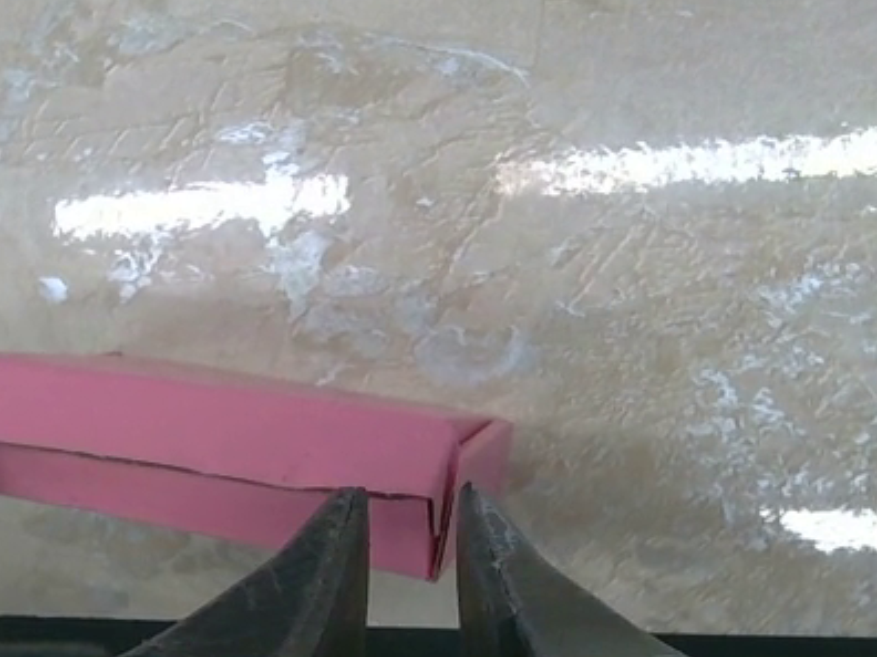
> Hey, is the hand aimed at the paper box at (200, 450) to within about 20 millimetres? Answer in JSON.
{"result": false}
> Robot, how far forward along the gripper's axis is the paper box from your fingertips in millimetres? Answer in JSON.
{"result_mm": 22}
